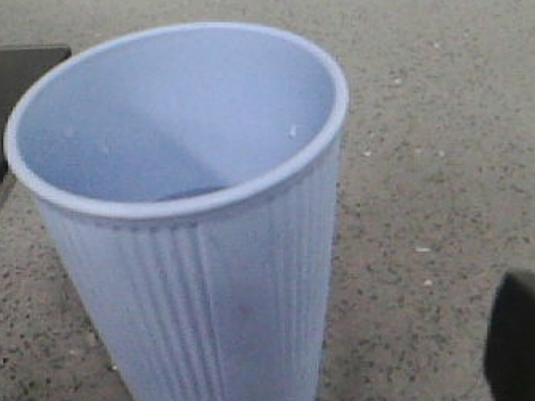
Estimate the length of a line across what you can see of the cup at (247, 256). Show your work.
Real span ≈ 11.5 cm
Edges: (131, 33), (316, 388)
Span in pixels = √((316 − 131)² + (388 − 33)²) = 400 px
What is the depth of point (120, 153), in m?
0.23
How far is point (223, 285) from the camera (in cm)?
17.2
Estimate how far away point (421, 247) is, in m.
0.29
